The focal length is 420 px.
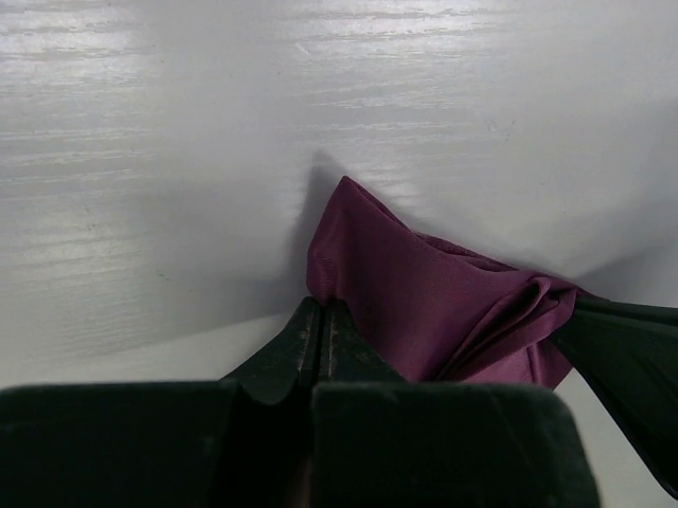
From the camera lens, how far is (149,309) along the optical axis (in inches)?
5.40

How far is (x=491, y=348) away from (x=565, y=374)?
0.152ft

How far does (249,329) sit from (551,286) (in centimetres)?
13.1

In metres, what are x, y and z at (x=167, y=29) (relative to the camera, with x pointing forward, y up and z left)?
(0.103, 0.058, 0.044)

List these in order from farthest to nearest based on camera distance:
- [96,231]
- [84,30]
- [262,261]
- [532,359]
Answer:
[532,359]
[262,261]
[96,231]
[84,30]

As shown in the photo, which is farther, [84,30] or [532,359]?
[532,359]

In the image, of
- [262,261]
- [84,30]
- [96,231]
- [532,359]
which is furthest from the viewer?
[532,359]

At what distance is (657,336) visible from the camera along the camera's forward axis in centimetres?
15.2

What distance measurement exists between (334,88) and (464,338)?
0.12m

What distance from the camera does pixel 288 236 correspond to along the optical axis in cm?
14.0

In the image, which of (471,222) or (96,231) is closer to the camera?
(96,231)

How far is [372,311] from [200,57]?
103 mm

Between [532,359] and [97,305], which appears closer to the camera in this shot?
[97,305]

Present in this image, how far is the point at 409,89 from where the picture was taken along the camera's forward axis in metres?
0.13

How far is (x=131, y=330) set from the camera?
0.14m

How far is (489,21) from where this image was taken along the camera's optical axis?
0.416 feet

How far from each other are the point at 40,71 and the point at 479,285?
0.515 feet

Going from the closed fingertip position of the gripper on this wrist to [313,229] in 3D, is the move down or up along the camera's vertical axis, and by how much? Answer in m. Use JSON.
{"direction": "up", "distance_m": 0.027}

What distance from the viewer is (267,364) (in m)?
0.09

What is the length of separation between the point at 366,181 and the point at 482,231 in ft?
0.18

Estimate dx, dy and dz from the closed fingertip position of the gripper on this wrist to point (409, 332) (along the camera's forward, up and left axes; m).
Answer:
(0.018, -0.013, -0.033)

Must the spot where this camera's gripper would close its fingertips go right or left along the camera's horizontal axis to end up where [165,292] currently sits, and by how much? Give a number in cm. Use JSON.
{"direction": "left", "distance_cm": 5.2}

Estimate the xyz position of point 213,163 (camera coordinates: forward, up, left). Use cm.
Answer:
(12.2, 2.8, 3.8)

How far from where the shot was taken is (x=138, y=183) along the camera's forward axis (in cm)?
11.8

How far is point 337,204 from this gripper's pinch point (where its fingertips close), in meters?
0.04

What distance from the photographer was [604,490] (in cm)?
32.4

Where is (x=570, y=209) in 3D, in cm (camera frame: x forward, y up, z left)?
(17.4, 2.2, -9.6)
